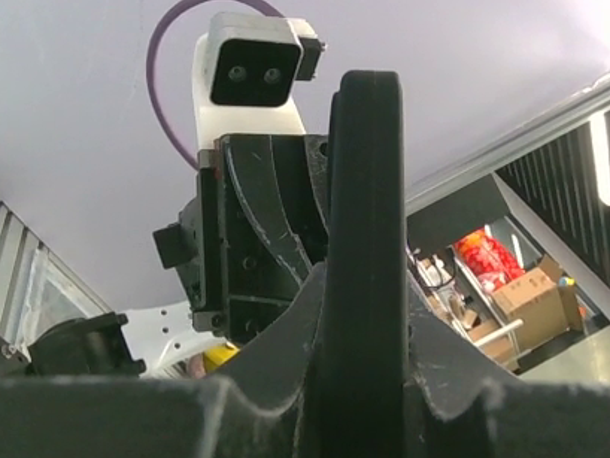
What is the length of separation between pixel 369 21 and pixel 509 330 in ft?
12.817

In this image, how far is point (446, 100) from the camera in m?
0.853

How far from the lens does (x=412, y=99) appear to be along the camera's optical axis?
836mm

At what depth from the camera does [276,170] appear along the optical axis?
0.282 m

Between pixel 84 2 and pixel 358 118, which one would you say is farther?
pixel 84 2

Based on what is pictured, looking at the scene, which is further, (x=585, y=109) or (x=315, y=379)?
(x=585, y=109)

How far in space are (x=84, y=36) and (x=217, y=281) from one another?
506 millimetres

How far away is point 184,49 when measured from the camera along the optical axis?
720 millimetres

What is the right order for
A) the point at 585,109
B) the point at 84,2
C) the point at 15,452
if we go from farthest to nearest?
the point at 585,109
the point at 84,2
the point at 15,452

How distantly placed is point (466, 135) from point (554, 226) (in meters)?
4.436

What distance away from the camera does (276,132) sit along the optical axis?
312 millimetres

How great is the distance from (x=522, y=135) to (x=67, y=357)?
72.3cm

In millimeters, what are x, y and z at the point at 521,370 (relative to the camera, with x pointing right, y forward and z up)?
(1682, 4410, -1103)

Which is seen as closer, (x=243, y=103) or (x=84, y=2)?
(x=243, y=103)

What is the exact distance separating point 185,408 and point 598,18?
0.980 metres

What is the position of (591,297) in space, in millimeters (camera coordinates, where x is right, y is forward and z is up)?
(2235, 4346, -540)

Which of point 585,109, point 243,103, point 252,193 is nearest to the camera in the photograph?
point 252,193

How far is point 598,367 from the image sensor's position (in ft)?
14.079

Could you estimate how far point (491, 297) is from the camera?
4.417 m

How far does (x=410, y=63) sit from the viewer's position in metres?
0.803

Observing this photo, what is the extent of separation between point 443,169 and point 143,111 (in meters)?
0.461

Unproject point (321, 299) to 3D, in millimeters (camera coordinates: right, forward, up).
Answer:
(3, 115, -14)

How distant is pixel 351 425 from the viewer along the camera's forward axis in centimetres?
8.1
